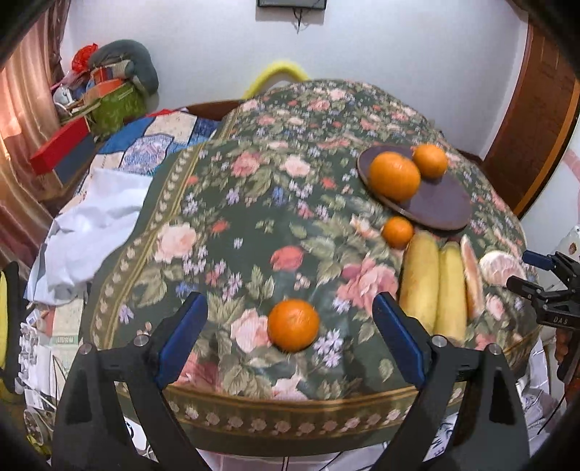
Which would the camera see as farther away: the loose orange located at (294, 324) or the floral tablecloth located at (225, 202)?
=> The floral tablecloth is the more distant one.
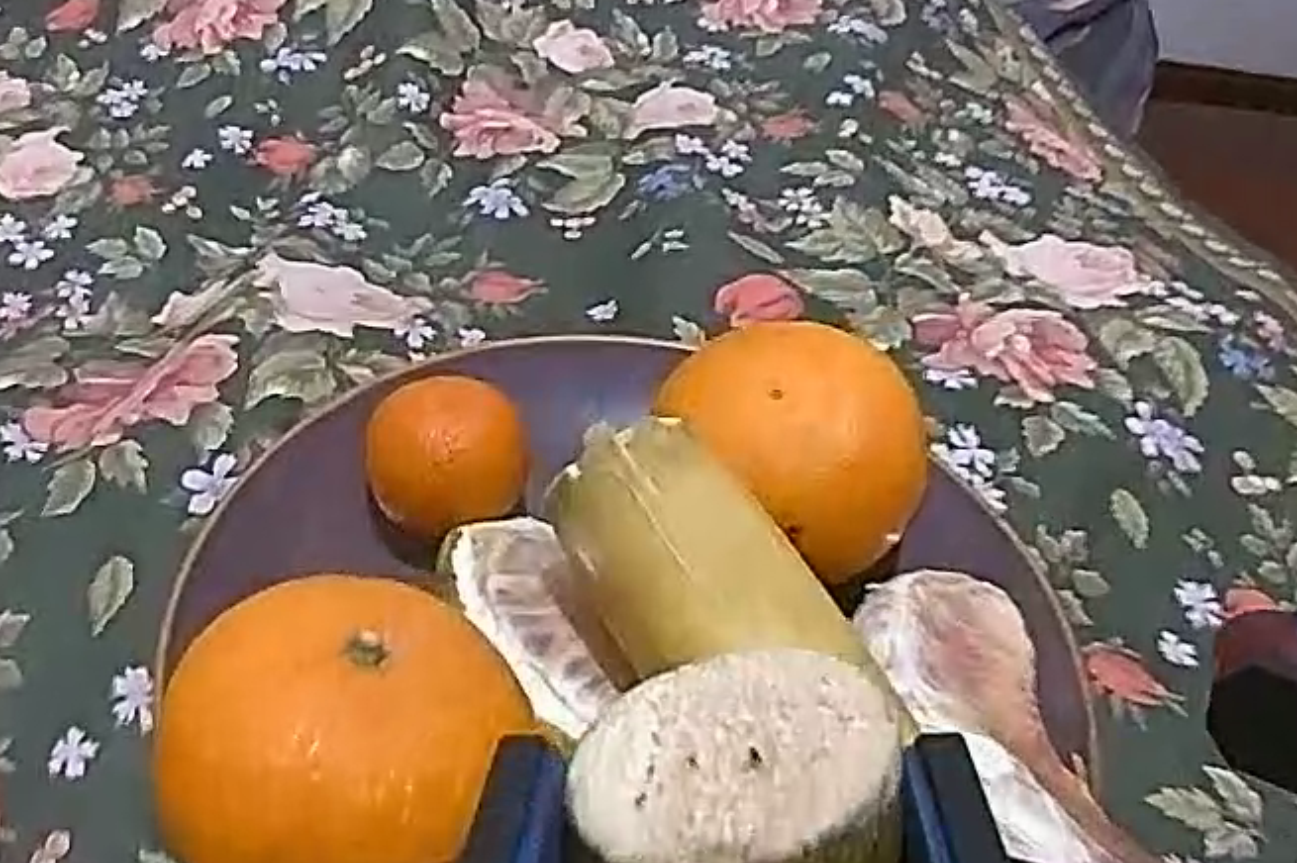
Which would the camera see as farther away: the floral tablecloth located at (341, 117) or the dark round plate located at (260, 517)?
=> The floral tablecloth is the more distant one.
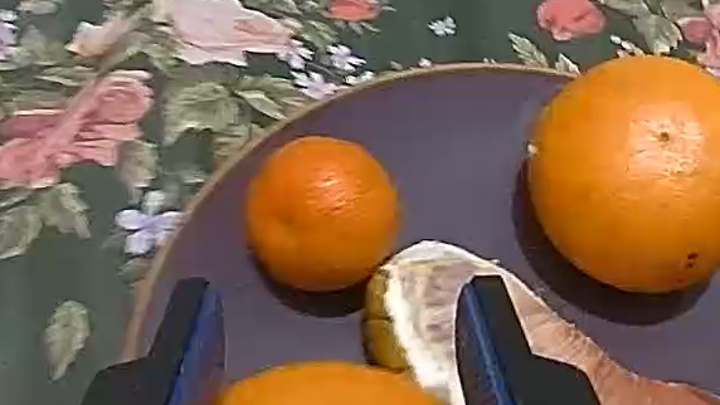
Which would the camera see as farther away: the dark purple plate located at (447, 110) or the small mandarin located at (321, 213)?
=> The dark purple plate is the more distant one.
